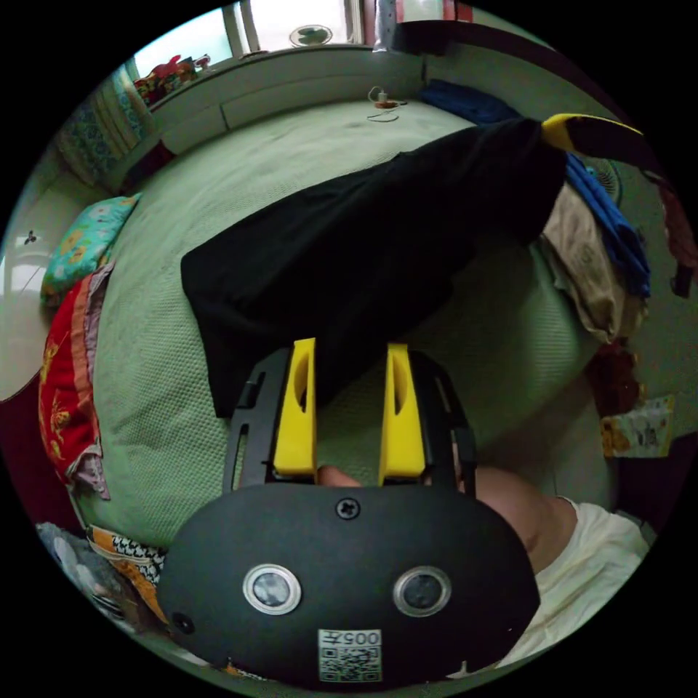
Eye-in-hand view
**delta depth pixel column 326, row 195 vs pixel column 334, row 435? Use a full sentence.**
With pixel column 334, row 435 set to zero depth, pixel column 326, row 195 sits at 8.3 cm.

